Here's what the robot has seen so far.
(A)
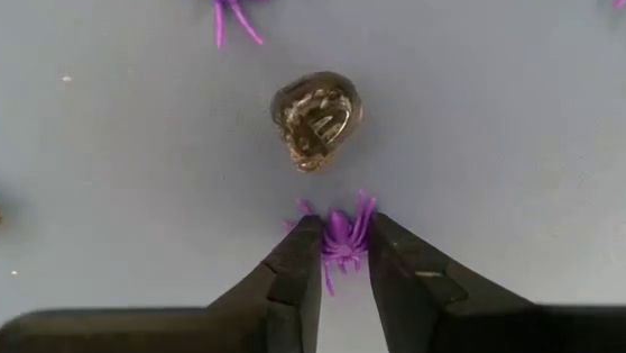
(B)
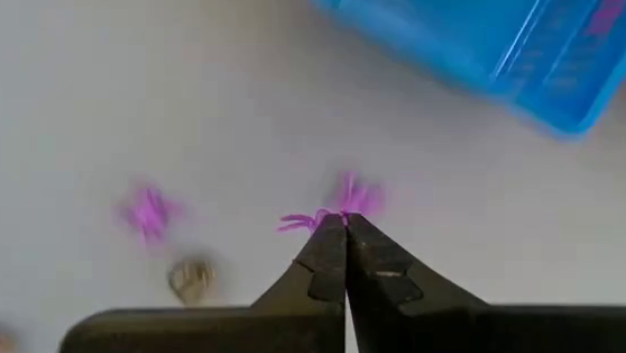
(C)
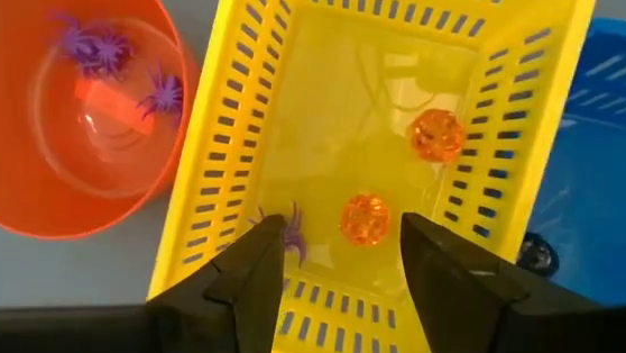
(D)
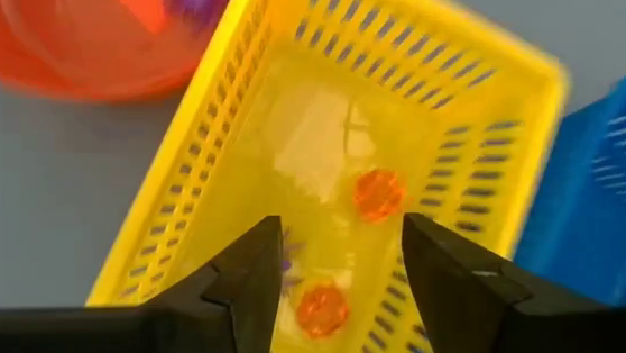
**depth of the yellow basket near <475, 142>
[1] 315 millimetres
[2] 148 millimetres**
[2] 148 millimetres

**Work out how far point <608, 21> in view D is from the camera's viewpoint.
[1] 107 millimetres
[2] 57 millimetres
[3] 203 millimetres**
[3] 203 millimetres

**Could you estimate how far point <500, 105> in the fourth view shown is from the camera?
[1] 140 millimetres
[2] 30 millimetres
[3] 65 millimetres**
[1] 140 millimetres

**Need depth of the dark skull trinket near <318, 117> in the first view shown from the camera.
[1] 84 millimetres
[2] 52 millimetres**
[1] 84 millimetres

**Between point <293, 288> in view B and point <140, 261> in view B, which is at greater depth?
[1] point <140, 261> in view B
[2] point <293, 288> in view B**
[1] point <140, 261> in view B

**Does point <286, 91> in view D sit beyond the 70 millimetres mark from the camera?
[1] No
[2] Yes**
[2] Yes

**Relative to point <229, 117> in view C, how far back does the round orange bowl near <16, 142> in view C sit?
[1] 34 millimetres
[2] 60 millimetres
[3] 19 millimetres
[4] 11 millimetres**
[1] 34 millimetres

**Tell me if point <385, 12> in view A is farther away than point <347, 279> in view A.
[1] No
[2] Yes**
[1] No

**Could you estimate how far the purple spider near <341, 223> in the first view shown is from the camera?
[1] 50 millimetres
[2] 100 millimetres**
[2] 100 millimetres

